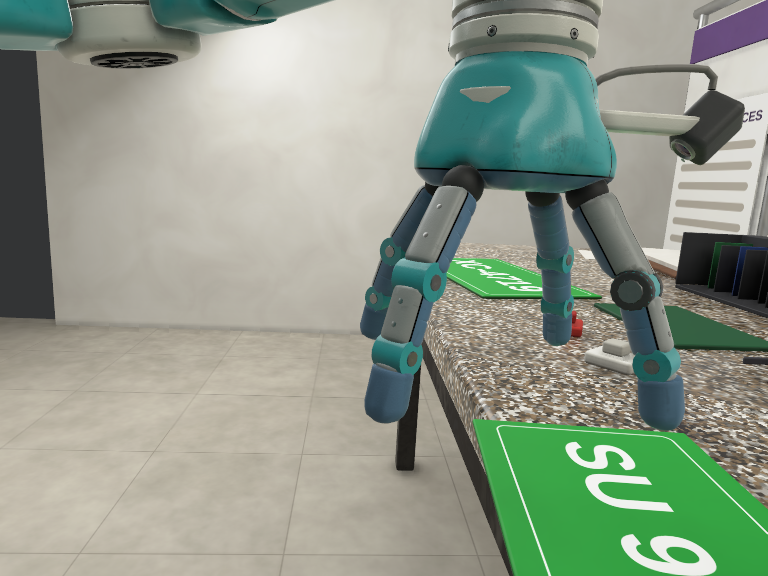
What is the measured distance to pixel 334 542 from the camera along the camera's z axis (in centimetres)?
139.8

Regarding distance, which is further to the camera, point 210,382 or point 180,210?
point 180,210

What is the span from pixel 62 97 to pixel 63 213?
0.64m

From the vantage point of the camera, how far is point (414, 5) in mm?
2938

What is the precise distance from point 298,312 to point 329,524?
1.88 metres

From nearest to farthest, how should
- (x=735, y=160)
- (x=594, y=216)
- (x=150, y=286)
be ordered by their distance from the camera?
(x=594, y=216), (x=735, y=160), (x=150, y=286)

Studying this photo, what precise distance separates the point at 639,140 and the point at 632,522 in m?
3.35

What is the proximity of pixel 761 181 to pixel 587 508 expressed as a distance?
229.0 cm

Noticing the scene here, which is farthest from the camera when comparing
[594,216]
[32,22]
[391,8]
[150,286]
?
[150,286]

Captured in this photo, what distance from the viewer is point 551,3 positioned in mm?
192

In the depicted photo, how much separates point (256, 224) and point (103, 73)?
114.8cm

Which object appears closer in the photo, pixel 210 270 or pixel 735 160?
pixel 735 160

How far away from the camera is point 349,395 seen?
2358 millimetres

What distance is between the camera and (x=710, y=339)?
0.66 metres

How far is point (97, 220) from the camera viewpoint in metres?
3.07

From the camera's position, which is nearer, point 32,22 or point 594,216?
point 594,216

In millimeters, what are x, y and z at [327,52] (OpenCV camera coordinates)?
(-316, -1316, 2960)

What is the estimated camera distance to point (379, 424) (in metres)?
2.09

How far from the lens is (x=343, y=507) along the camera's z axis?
154.9 cm

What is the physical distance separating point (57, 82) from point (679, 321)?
10.853 ft

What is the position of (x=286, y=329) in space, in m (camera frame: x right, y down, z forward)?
(-0.600, 0.255, 3.262)

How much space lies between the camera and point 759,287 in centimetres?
92.7

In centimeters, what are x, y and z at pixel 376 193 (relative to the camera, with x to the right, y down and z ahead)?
(-4.4, -55.8, 313.0)
